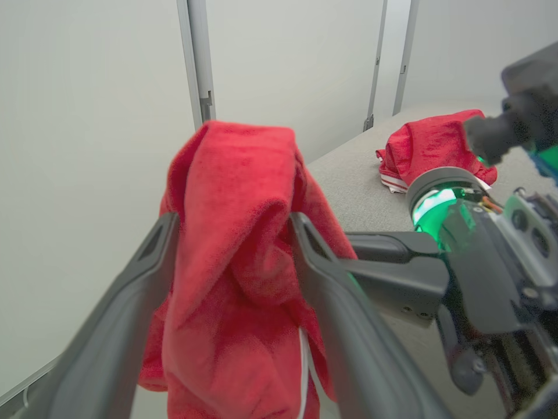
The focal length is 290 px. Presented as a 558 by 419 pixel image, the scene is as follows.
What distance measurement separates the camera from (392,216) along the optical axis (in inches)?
17.48

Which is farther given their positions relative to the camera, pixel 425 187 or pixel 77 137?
pixel 77 137

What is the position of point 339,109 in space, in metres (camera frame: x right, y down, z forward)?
(0.252, -0.423, 1.226)

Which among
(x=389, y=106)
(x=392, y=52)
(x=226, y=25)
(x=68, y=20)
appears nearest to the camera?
(x=68, y=20)

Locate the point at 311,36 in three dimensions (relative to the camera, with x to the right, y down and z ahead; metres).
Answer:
(0.106, -0.555, 0.911)

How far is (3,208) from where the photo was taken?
1.235ft

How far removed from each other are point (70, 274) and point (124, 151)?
0.26 meters

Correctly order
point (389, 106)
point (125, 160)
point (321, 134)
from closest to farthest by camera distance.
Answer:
point (125, 160) → point (321, 134) → point (389, 106)

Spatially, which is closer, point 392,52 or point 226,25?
point 226,25

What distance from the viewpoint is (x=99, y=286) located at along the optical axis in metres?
0.55

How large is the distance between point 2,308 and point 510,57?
5.477 ft

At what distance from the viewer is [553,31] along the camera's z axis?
1.00 metres

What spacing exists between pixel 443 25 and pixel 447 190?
1.42 meters

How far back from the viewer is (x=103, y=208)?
0.51 metres

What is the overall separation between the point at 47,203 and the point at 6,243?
3.39 inches

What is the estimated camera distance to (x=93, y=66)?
1.402 feet

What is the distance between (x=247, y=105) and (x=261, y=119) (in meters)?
0.08

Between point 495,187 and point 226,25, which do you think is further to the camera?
point 226,25

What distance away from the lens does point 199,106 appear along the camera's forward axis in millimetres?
635

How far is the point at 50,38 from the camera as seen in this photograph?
36.6cm

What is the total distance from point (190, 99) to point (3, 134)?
1.163 ft

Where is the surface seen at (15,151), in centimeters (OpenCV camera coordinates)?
(-39.6, -8.7, 37.2)

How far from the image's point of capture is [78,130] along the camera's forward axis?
1.434 feet
